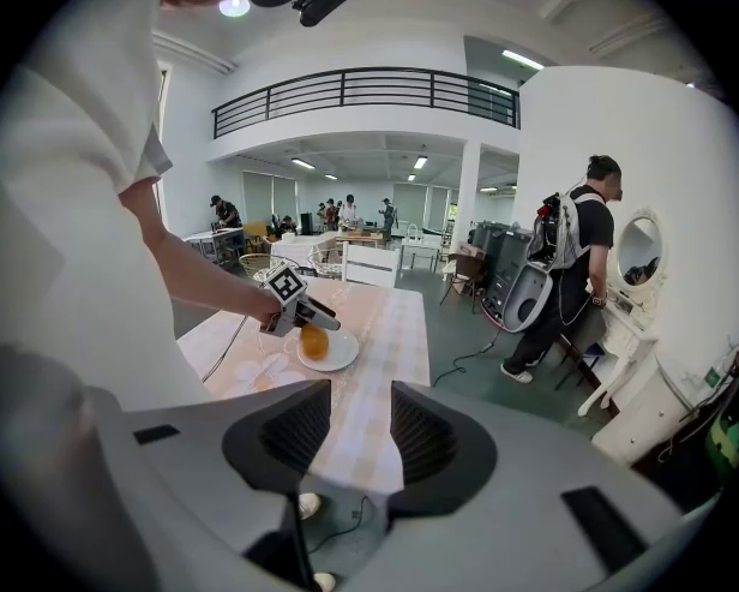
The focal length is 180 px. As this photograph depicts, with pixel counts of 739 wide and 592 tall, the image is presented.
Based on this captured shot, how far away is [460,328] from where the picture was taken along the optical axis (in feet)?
6.050

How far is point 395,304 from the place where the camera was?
2.225ft

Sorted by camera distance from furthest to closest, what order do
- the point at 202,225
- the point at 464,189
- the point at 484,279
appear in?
the point at 202,225
the point at 464,189
the point at 484,279

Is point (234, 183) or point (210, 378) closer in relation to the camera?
point (210, 378)

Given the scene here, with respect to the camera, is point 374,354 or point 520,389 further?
point 520,389

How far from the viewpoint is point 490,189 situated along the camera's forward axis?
15.564ft

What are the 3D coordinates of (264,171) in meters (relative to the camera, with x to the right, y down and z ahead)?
(-3.159, -3.783, 4.369)

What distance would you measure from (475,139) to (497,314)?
2.818 metres

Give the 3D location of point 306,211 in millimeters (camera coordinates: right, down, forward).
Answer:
(-2035, -2729, 5390)

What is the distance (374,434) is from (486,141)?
392.6cm

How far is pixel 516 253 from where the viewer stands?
1588 millimetres

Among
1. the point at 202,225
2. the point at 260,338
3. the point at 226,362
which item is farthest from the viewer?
the point at 202,225

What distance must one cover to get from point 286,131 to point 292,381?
4.169 metres

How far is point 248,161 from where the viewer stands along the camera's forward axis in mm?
3813

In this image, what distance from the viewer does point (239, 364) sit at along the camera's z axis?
0.368 metres

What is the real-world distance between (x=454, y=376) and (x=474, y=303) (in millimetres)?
1197

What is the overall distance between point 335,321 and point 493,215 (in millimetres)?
6877

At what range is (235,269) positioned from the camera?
307.3 cm

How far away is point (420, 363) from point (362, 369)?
0.466 ft

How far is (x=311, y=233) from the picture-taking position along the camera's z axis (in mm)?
5297

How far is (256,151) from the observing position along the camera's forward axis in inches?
130.53

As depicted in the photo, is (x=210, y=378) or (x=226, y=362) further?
(x=226, y=362)

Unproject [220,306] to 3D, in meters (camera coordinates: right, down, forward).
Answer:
(-0.284, 0.021, 0.287)
